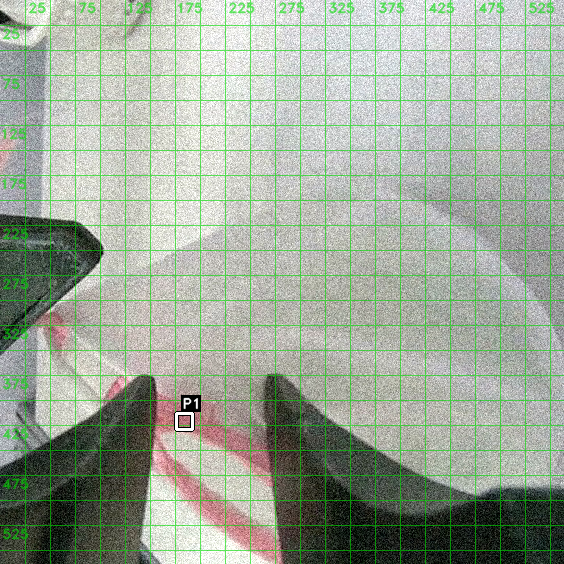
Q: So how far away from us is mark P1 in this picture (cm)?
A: 13.9 cm.
